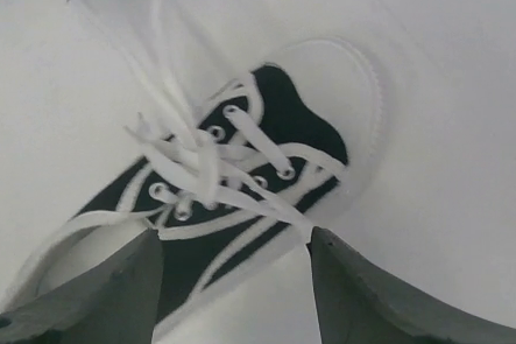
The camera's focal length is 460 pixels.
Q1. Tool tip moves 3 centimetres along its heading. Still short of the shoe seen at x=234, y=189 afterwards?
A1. Yes

